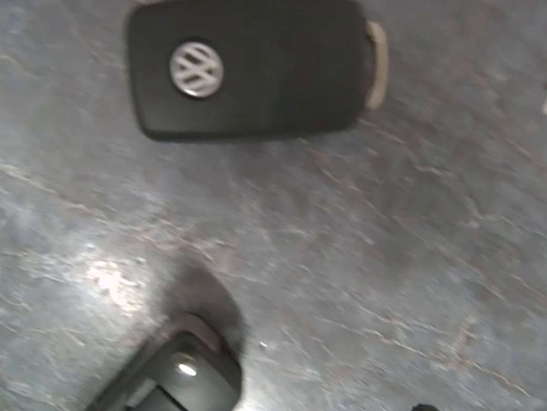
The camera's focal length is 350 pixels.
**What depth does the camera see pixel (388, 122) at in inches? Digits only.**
4.6

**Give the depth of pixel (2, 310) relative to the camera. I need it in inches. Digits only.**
4.5

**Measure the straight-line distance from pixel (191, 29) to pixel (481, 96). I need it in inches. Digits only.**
3.6

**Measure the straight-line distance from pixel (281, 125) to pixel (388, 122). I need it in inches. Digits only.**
1.5

